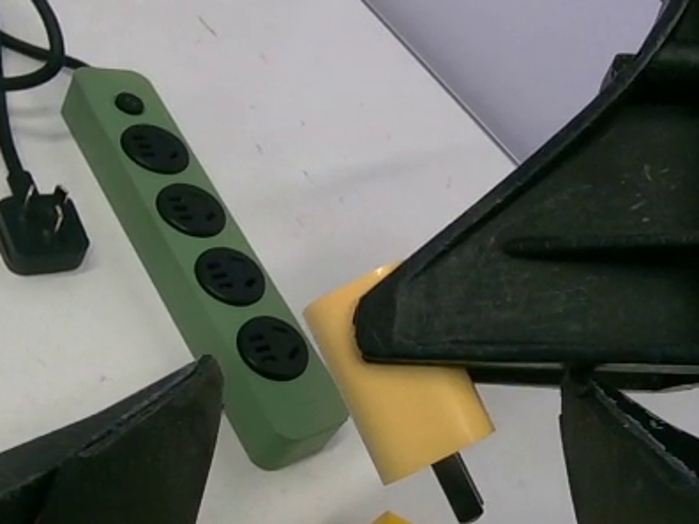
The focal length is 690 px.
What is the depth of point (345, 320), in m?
0.14
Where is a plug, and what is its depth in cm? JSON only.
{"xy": [39, 232], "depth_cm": 31.5}
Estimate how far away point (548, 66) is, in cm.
72.3
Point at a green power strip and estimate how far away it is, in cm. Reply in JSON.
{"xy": [283, 404], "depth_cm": 31.8}
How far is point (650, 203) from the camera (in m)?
0.14
